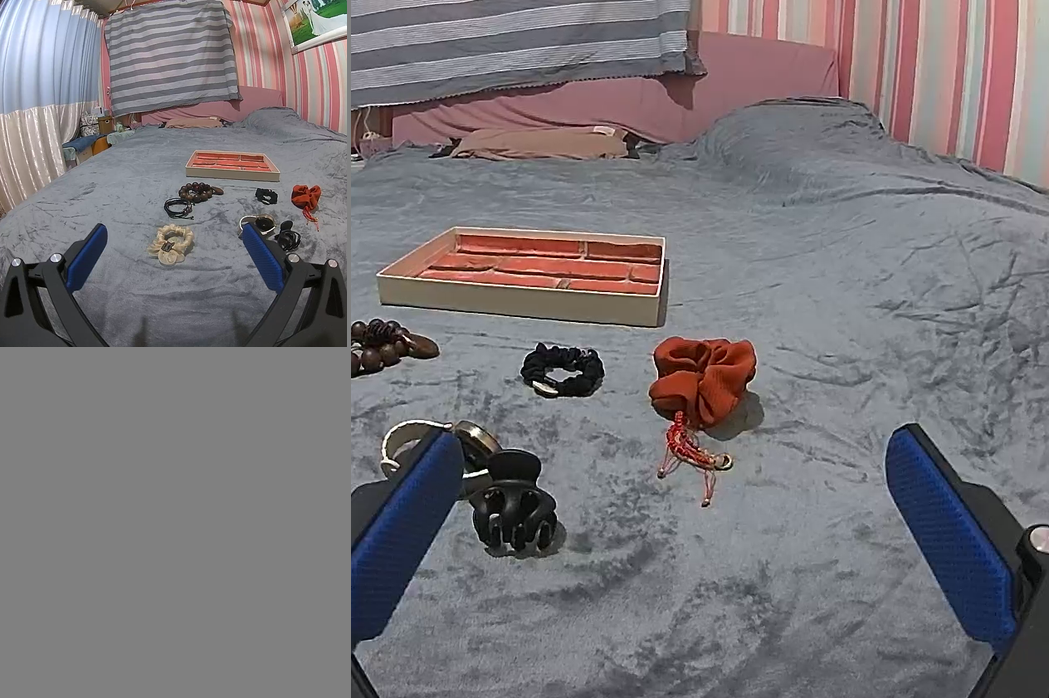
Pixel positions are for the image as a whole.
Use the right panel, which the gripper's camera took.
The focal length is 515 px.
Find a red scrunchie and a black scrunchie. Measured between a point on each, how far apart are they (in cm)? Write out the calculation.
Red scrunchie: at (704, 382), depth ≈ 36.2 cm
Black scrunchie: at (563, 370), depth ≈ 43.8 cm
Gap across the image ≈ 11.8 cm
Depth gap = 43.8 − 36.2 = 7.6 cm
Total distance = √(gap across the image² + depth gap²) = √(11.8² + 7.6²) = 14.0 cm
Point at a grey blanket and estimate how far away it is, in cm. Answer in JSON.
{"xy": [961, 341], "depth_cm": 46.4}
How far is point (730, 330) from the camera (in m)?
0.527
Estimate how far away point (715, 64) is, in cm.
207.1
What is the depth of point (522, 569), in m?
0.235
